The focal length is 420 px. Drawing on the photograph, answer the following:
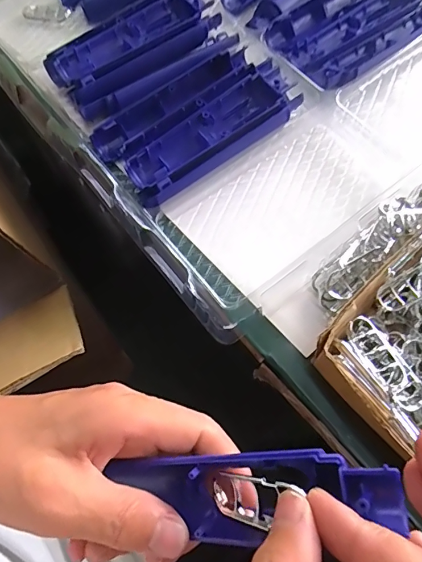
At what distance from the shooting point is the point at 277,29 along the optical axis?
419 mm

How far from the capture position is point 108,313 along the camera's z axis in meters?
1.113

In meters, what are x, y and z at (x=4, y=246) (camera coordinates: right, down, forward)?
(-0.363, -0.062, 0.745)

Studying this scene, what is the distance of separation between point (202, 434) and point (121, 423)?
4.0 cm

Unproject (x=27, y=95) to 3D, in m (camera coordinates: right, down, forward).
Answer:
(-0.170, -0.172, 0.393)

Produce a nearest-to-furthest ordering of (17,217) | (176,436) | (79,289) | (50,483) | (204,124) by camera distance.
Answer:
(50,483) → (176,436) → (204,124) → (17,217) → (79,289)

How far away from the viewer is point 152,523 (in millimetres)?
187

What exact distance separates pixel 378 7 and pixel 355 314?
359mm

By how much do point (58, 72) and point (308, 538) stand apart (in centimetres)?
40.5

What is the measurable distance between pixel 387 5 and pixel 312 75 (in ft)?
0.445

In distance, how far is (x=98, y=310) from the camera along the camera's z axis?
3.633 feet

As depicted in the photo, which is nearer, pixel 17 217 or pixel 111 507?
pixel 111 507

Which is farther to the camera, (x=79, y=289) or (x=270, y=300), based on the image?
(x=79, y=289)

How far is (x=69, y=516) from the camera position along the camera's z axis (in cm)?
17.9

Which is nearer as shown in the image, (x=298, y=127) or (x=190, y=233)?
(x=190, y=233)

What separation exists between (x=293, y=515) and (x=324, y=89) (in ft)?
1.188

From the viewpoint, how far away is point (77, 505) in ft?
0.588

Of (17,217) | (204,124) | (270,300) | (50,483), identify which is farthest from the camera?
(17,217)

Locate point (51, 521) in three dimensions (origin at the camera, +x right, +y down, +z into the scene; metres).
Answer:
(-0.067, 0.101, 0.177)

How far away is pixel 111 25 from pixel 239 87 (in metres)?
0.147

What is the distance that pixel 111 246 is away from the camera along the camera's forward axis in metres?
1.056

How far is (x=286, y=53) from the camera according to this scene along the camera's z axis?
1.372 ft

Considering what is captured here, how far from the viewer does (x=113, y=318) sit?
3.677ft
